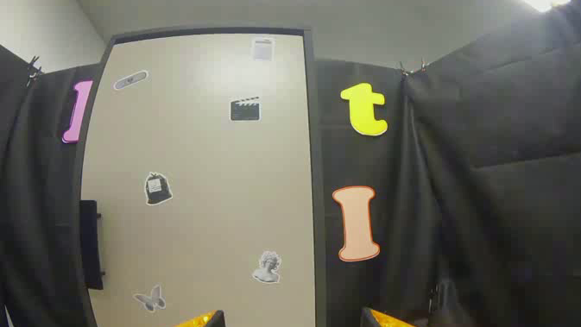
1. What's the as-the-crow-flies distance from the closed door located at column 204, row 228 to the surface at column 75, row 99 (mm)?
1089 mm
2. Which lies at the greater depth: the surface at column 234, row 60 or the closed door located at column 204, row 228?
The surface at column 234, row 60
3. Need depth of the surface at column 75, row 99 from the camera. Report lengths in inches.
36.5 in
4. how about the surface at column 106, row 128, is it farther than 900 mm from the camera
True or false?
False
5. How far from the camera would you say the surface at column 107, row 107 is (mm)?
396 mm
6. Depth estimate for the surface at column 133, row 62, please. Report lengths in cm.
42.5 cm
